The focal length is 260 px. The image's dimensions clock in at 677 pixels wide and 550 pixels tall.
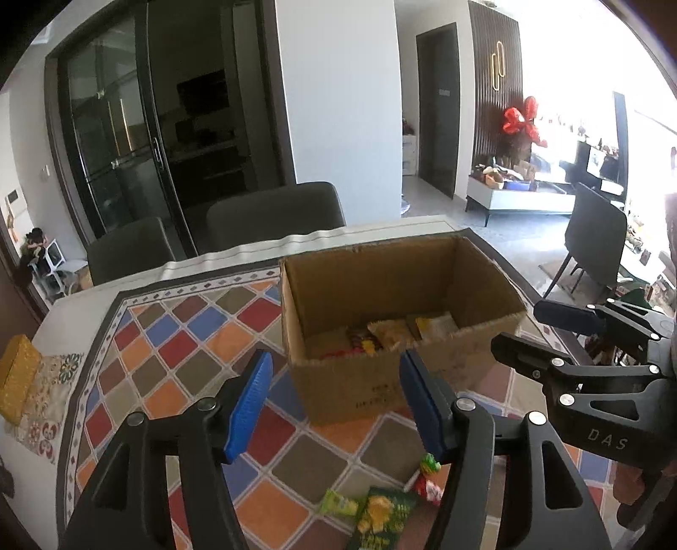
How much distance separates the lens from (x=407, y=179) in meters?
3.237

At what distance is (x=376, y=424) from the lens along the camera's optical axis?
0.280m

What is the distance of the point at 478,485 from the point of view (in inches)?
1.68

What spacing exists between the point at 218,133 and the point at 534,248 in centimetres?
370.4

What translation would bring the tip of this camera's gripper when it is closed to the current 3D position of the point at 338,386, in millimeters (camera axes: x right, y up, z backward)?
(3, -49, -82)

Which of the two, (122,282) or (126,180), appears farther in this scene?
(126,180)

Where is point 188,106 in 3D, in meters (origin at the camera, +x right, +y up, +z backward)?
(-1.848, 2.290, -2.294)

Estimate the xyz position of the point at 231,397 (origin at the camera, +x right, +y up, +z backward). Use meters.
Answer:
(-0.037, -0.039, -0.082)

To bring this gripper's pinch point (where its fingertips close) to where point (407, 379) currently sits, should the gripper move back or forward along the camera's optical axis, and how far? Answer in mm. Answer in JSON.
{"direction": "back", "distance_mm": 26}

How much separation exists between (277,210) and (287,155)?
70.5 centimetres

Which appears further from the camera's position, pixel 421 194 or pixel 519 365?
pixel 421 194

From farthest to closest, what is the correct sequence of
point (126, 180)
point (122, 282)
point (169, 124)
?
point (169, 124) > point (126, 180) > point (122, 282)

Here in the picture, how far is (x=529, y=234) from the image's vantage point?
1991 millimetres

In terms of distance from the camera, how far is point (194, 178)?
274.2cm

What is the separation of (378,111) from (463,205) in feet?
5.727

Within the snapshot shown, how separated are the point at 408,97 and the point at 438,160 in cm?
106.0

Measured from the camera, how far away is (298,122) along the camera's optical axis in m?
1.078

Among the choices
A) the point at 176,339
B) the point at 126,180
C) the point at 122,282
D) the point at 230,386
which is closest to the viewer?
the point at 230,386

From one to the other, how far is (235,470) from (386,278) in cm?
31.0

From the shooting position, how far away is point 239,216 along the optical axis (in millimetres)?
636

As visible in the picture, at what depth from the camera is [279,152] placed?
46.41 inches

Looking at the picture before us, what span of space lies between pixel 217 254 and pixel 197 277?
0.094 m

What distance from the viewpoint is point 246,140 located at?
1.285m

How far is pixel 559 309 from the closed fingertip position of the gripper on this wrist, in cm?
16.0

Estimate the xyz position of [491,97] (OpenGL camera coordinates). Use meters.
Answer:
(1.463, 1.782, -1.607)

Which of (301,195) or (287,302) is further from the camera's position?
(301,195)

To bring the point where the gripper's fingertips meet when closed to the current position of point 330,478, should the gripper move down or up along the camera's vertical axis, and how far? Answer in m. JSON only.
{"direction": "down", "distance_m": 0.177}
